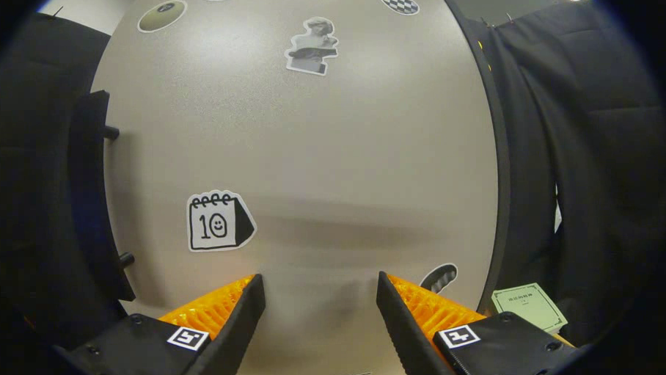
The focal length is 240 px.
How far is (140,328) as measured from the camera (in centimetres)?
5.7

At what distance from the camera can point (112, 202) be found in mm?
118

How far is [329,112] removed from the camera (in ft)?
0.524

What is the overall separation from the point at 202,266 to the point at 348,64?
197 millimetres

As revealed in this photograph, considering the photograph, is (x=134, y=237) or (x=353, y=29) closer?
(x=134, y=237)

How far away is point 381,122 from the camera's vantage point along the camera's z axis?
170 mm

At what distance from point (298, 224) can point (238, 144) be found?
0.071 metres

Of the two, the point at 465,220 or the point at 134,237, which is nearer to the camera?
the point at 134,237

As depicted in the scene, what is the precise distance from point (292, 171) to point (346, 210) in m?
0.047

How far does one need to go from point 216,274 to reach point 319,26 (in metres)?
0.229

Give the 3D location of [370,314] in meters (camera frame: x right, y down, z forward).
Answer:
(0.033, 0.116, 0.171)

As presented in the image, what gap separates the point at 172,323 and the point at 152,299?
0.095 metres

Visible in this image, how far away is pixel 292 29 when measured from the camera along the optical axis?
0.497 ft

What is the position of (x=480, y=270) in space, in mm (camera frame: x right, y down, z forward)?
(156, 94, 203)

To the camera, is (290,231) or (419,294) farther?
(290,231)

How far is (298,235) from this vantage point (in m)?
0.155

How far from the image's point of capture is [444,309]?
98 millimetres

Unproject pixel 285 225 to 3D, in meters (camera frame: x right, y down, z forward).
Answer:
(-0.030, 0.028, 0.152)

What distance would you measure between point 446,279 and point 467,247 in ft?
0.127

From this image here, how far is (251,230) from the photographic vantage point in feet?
0.481

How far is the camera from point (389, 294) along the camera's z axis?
0.404ft
